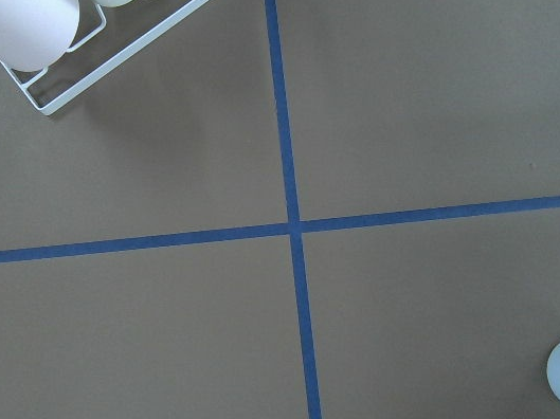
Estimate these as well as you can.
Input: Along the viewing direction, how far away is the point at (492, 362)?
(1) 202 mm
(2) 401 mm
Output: (2) 401 mm
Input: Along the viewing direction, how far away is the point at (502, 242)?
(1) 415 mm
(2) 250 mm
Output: (1) 415 mm
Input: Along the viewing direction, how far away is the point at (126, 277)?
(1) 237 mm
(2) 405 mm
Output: (2) 405 mm
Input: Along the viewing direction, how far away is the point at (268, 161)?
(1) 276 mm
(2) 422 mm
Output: (2) 422 mm
